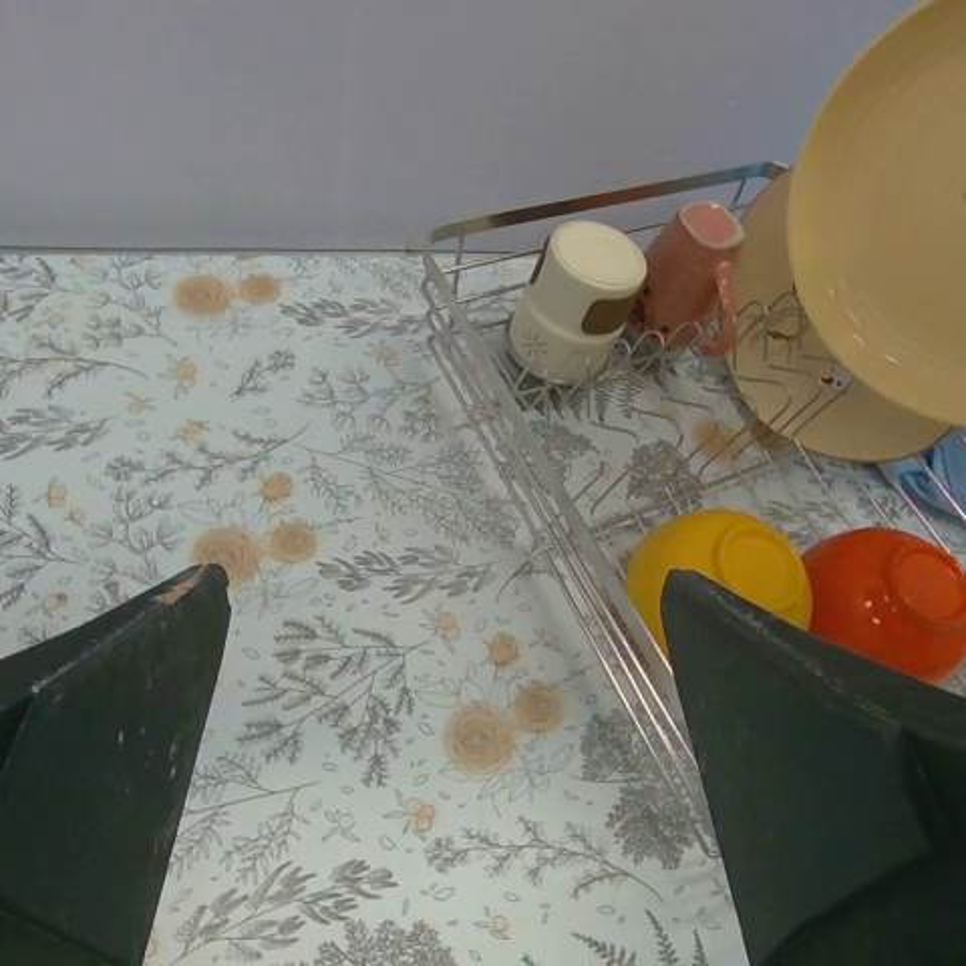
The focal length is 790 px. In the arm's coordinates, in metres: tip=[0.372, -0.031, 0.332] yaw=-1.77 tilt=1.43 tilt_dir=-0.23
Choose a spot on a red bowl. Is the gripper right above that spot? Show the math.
Red bowl: pixel (894, 598)
Going straight down, the gripper lands at: (327, 832)
Gap right in the picture: about 0.305 m
Gap up in the picture: about 0.120 m
Picture right, in the arm's axes = (cos(yaw), sin(yaw)) = (cos(-1.77), sin(-1.77)) = (-0.198, -0.980)
Picture up, in the arm's axes = (-sin(yaw), cos(yaw)) = (0.980, -0.198)
Move = gap right * picture right + gap up * picture up = 0.305 * (-0.198, -0.980) + 0.120 * (0.980, -0.198) = (0.057, -0.323) m
Goal = tip + move = (0.372, -0.031) + (0.057, -0.323) = (0.429, -0.354) m
Length of the move = sqrt(0.057^2 + (-0.323)^2) = 0.328 m
Lined up (within 0.02 m)? 0.328 >= 0.02, so no
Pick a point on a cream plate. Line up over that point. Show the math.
Cream plate: pixel (952, 192)
Going straight down, the gripper lands at: (327, 832)
Gap right in the picture: about 0.256 m
Gap up in the picture: about 0.254 m
Picture right, in the arm's axes = (cos(yaw), sin(yaw)) = (cos(-1.77), sin(-1.77)) = (-0.198, -0.980)
Picture up, in the arm's axes = (-sin(yaw), cos(yaw)) = (0.980, -0.198)
Move = gap right * picture right + gap up * picture up = 0.256 * (-0.198, -0.980) + 0.254 * (0.980, -0.198) = (0.198, -0.301) m
Goal = tip + move = (0.372, -0.031) + (0.198, -0.301) = (0.570, -0.332) m
Length of the move = sqrt(0.198^2 + (-0.301)^2) = 0.360 m
Lined up before the move (within 0.02 m)? 0.360 >= 0.02, so no
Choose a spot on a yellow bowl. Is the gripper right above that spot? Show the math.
Yellow bowl: pixel (733, 548)
Going straight down, the gripper lands at: (327, 832)
Gap right in the picture: about 0.206 m
Gap up in the picture: about 0.141 m
Picture right, in the arm's axes = (cos(yaw), sin(yaw)) = (cos(-1.77), sin(-1.77)) = (-0.198, -0.980)
Picture up, in the arm's axes = (-sin(yaw), cos(yaw)) = (0.980, -0.198)
Move = gap right * picture right + gap up * picture up = 0.206 * (-0.198, -0.980) + 0.141 * (0.980, -0.198) = (0.097, -0.230) m
Goal = tip + move = (0.372, -0.031) + (0.097, -0.230) = (0.469, -0.261) m
Length of the move = sqrt(0.097^2 + (-0.230)^2) = 0.250 m
Lined up (within 0.02 m)? 0.250 >= 0.02, so no
